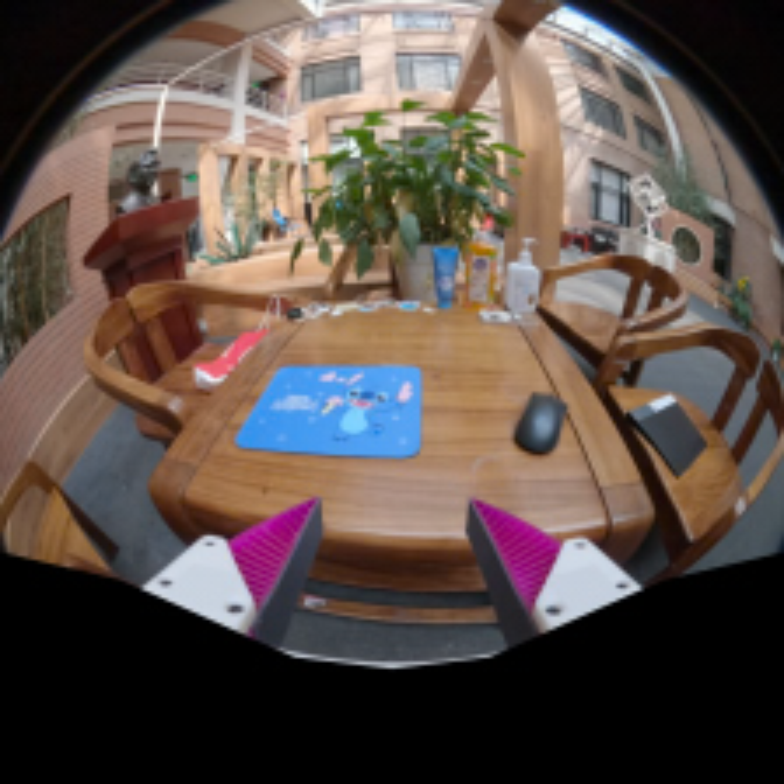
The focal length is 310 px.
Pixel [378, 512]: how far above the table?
0.0 cm
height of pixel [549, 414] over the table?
2.8 cm
